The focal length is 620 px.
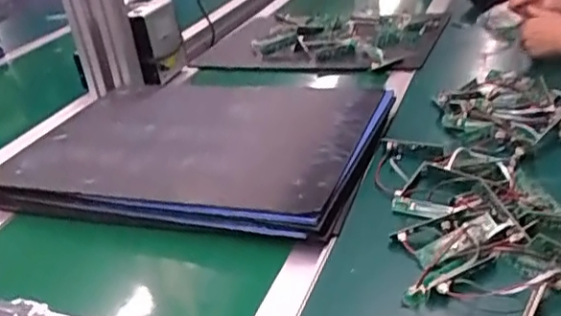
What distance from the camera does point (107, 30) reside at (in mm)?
1094

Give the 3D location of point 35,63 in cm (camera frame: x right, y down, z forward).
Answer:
(-66.5, -25.6, 166.3)

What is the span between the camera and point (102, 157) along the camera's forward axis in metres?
0.866

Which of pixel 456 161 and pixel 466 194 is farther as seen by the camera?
pixel 456 161

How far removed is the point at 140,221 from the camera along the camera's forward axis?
2.495 feet

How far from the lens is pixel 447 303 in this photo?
0.579 m

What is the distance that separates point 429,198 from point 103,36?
2.246 ft

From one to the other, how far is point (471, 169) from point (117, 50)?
664mm

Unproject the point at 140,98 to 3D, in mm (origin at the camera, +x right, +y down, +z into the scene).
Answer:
(-240, -103, 1056)

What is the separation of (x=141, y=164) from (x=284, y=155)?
0.201 metres

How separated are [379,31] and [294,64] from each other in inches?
8.61

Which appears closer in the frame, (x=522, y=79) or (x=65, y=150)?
(x=65, y=150)

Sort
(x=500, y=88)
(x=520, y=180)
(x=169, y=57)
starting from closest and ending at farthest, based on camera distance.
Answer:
(x=520, y=180), (x=500, y=88), (x=169, y=57)

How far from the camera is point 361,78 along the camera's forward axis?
1120 millimetres

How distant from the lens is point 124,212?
2.505 ft

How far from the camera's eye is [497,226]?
24.41 inches

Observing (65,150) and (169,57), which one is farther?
(169,57)

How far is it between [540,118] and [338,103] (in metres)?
0.281

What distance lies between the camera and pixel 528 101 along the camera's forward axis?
942mm

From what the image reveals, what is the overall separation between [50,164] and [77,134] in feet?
0.186

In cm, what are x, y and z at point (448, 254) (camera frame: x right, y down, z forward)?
(16.9, 9.7, 62.2)

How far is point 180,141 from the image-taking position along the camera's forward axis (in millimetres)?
912

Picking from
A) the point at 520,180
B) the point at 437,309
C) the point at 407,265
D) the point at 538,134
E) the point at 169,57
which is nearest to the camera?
the point at 437,309
